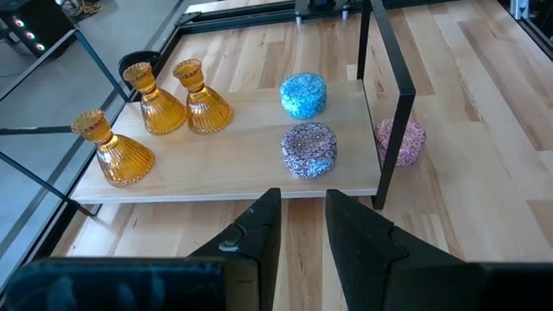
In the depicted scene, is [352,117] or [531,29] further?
[531,29]

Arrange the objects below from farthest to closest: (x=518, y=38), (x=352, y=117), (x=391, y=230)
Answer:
(x=518, y=38) → (x=352, y=117) → (x=391, y=230)

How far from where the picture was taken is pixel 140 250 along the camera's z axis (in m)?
0.353

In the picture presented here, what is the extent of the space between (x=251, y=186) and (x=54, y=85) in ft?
9.346

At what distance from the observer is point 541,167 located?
0.337 m

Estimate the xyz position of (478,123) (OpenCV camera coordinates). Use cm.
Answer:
(28.5, -4.9, 39.5)

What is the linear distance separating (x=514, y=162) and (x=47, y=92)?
301.7cm

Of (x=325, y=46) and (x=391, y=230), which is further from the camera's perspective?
(x=325, y=46)

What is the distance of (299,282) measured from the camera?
301mm

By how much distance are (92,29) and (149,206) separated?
3.532m

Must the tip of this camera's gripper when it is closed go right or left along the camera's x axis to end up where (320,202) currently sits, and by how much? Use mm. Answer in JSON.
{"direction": "right", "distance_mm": 43}

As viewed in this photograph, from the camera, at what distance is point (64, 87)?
2.315 meters

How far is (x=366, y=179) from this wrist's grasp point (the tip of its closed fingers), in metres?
0.224

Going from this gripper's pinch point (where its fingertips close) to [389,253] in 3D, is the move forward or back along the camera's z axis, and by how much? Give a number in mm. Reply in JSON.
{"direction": "back", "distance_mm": 49}

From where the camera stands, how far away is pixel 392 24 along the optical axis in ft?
2.001

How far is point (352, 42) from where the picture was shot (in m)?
0.581

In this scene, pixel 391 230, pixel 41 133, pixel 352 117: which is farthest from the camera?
pixel 41 133

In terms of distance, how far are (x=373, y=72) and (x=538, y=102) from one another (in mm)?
241

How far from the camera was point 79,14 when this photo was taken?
3097 millimetres

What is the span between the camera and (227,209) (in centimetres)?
37.1

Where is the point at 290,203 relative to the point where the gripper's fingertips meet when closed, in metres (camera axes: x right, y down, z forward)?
(0.006, 0.040, 0.256)

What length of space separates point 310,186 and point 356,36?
42.0 centimetres

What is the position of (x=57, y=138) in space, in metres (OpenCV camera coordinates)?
(-1.589, -0.141, 1.988)

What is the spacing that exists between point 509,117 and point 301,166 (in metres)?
0.322

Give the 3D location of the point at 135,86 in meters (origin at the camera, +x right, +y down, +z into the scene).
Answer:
(-0.194, -0.097, 0.376)

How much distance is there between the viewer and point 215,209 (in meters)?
0.373

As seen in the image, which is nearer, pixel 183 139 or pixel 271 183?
pixel 271 183
